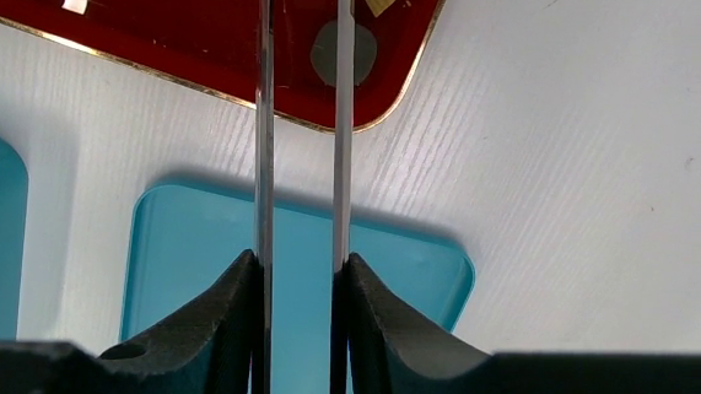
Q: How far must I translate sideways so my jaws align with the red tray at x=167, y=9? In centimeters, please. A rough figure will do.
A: 6 left
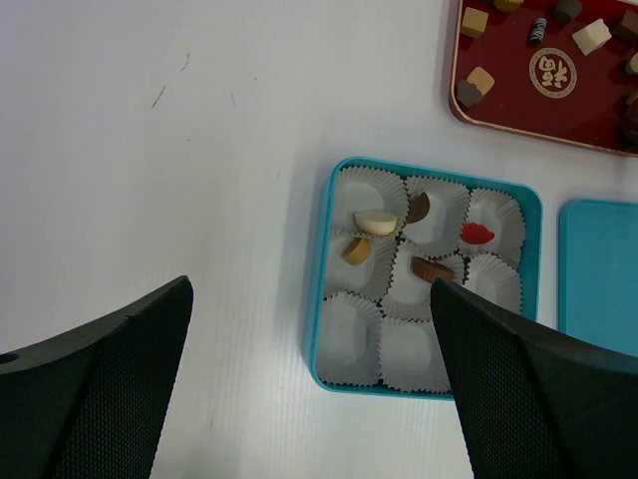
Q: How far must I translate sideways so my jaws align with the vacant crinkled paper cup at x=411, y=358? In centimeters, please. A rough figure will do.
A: 9 right
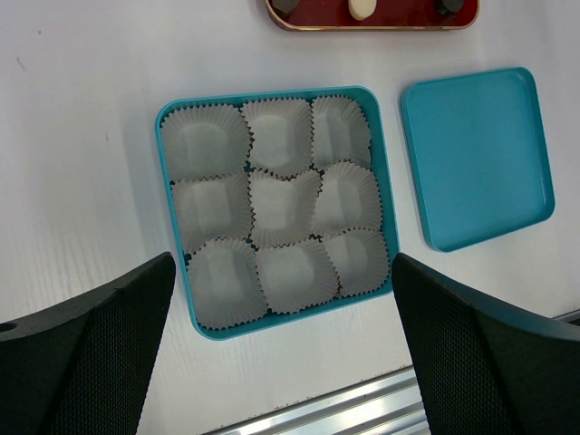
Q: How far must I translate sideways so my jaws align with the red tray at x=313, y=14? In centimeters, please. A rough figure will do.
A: 3 right
